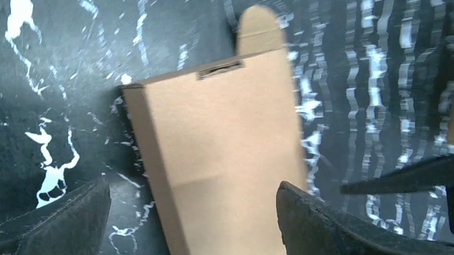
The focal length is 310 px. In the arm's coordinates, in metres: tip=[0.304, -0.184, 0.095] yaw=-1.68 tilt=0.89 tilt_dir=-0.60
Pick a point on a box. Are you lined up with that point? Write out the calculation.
Box: pixel (217, 130)
Going straight down, the gripper lands at: (171, 179)
Error right in the image ≈ 0.027 m
Error up in the image ≈ 0.026 m
Image right, in the arm's axes = (cos(yaw), sin(yaw)) = (cos(-1.68), sin(-1.68)) = (-0.109, -0.994)
Image up, in the arm's axes = (-sin(yaw), cos(yaw)) = (0.994, -0.109)
Move = error right * image right + error up * image up = 0.027 * (-0.109, -0.994) + 0.026 * (0.994, -0.109) = (0.023, -0.030) m
Target = tip + move = (0.304, -0.184) + (0.023, -0.030) = (0.327, -0.214) m
Length of the move = sqrt(0.023^2 + (-0.030)^2) = 0.038 m
Lined up (within 0.02 m)? 0.038 >= 0.02, so no
